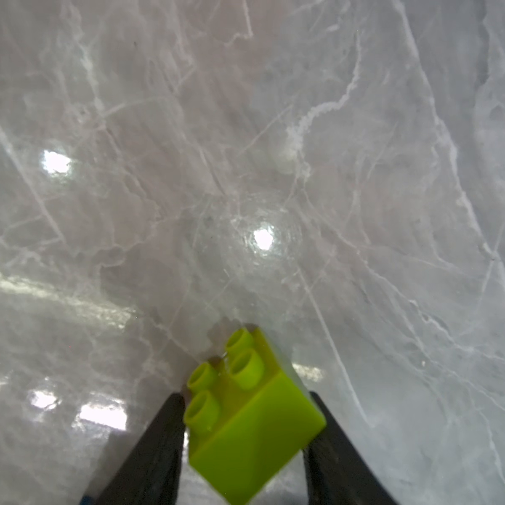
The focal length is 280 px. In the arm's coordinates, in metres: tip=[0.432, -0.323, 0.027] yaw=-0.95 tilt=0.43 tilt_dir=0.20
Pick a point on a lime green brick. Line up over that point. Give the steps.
Lime green brick: pixel (252, 418)
Where the gripper would land: (245, 408)
Offset right in the image ≈ -0.002 m
Offset up in the image ≈ 0.011 m, after correcting for the viewing angle (in raw pixels, the point is below the landing spot)
Image right, in the arm's axes = (cos(yaw), sin(yaw)) = (cos(-0.95), sin(-0.95)) = (0.582, -0.813)
Image up, in the arm's axes = (-sin(yaw), cos(yaw)) = (0.813, 0.582)
Move = offset right * image right + offset up * image up = -0.002 * (0.582, -0.813) + 0.011 * (0.813, 0.582) = (0.008, 0.008) m
Target = tip + move = (0.432, -0.323) + (0.008, 0.008) = (0.440, -0.315) m
Length of the move = sqrt(0.008^2 + 0.008^2) = 0.011 m
Lined up already (within 0.02 m)? 0.011 < 0.02, so yes
